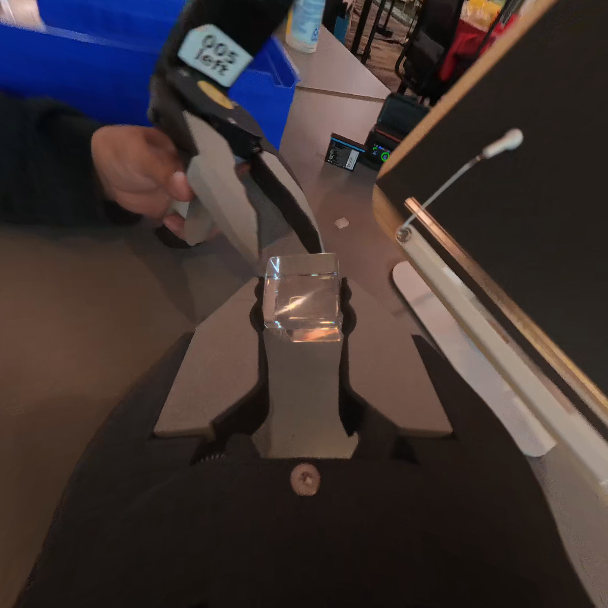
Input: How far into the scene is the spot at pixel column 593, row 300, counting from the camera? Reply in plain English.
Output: From the lens, the spot at pixel column 593, row 300 is about 15.0 cm away.
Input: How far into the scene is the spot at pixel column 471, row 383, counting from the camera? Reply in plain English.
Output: From the lens, the spot at pixel column 471, row 383 is about 25.0 cm away.
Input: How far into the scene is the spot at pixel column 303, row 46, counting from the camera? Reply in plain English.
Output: From the lens, the spot at pixel column 303, row 46 is about 65.2 cm away.
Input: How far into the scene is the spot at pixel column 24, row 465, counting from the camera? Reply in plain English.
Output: From the lens, the spot at pixel column 24, row 465 is about 15.2 cm away.
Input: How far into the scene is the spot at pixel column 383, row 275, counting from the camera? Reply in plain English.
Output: From the lens, the spot at pixel column 383, row 275 is about 30.7 cm away.
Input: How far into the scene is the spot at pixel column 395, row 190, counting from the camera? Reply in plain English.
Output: From the lens, the spot at pixel column 395, row 190 is about 22.4 cm away.
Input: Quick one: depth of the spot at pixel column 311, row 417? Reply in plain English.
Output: The photo places the spot at pixel column 311, row 417 at a depth of 20.3 cm.
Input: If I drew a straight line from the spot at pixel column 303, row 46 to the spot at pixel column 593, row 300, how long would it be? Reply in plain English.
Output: The distance separating the spot at pixel column 303, row 46 and the spot at pixel column 593, row 300 is roughly 84.4 cm.
